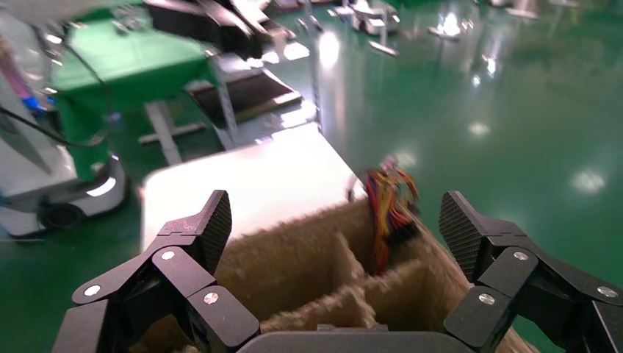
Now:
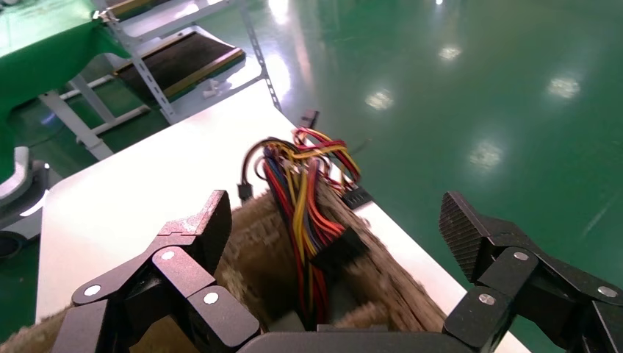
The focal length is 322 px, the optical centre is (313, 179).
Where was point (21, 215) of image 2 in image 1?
[88, 193]
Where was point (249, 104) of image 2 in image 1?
[313, 141]
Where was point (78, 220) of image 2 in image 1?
[175, 201]
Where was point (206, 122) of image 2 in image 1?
[278, 148]
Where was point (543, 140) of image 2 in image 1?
[551, 219]
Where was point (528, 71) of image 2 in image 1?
[546, 157]
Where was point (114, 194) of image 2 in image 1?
[203, 188]
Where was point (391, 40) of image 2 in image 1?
[426, 108]
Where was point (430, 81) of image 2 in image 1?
[457, 149]
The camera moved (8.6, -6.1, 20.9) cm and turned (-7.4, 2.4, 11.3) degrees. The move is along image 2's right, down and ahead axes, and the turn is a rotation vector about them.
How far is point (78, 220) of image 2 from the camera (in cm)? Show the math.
In image 1: (175, 201)
Lens distortion: small
With the camera's turn undone = (175, 201) rotated by (7.4, -2.4, -11.3) degrees = (163, 188)
Disparity in x = 163 - 78 = 85 px
Pixels from centre = 163 - 313 = -150 px
Depth = (focal length * move right - pixels from centre * move ahead) / disparity = (322 * 8.6 - (-150) * 20.9) / 85 = (2769.2 - (-3135)) / 85 = 5904.2 / 85 = 69.5 cm
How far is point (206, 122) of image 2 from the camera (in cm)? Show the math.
In image 1: (278, 148)
Lens distortion: small
With the camera's turn undone = (278, 148) rotated by (7.4, -2.4, -11.3) degrees = (254, 114)
Disparity in x = 254 - 206 = 48 px
Pixels from centre = 254 - 313 = -59 px
Depth = (focal length * move right - pixels from centre * move ahead) / disparity = (322 * 8.6 - (-59) * 20.9) / 48 = (2769.2 - (-1233.1)) / 48 = 4002.3 / 48 = 83.4 cm
